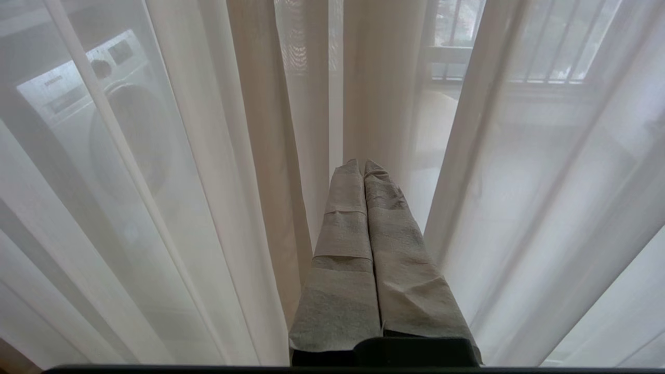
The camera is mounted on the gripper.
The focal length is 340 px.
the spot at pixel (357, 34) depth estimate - 0.338 metres.
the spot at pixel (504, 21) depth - 0.320 metres.
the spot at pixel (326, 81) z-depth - 0.369 metres.
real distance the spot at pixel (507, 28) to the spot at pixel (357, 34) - 0.145 metres.
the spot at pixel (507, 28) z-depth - 0.323 metres.
